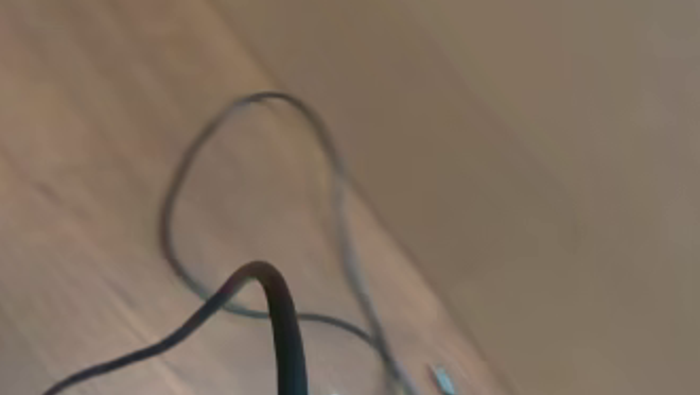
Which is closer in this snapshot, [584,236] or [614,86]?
[614,86]

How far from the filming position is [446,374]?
2.204ft

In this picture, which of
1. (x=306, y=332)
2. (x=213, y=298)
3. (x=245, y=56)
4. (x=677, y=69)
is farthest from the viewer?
(x=245, y=56)

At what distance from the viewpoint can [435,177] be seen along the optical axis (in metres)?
0.632

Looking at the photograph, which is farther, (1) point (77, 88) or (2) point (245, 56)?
(2) point (245, 56)

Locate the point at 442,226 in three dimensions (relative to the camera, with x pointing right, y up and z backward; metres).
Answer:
(0.085, -0.027, -0.655)

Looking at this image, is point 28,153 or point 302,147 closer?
point 28,153

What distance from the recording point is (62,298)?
1.735 feet

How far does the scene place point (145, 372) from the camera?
53.7 cm

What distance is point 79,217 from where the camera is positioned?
561mm

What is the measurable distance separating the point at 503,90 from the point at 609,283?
176 mm

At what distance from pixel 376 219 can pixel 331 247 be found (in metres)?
0.064

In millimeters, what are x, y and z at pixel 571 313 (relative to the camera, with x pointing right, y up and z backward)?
(188, -99, -600)

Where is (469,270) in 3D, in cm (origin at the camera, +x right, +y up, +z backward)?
(11.2, -6.9, -65.9)

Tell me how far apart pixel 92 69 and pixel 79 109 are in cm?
4.6

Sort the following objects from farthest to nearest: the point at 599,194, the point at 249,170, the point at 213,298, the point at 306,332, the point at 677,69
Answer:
the point at 249,170, the point at 306,332, the point at 213,298, the point at 599,194, the point at 677,69

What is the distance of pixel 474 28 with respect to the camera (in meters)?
0.535

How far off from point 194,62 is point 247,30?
70 mm

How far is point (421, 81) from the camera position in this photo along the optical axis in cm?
59.2

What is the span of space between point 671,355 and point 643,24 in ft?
0.864

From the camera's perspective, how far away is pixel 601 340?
59.3cm

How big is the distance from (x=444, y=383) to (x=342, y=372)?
4.33 inches

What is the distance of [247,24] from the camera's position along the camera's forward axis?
0.706m
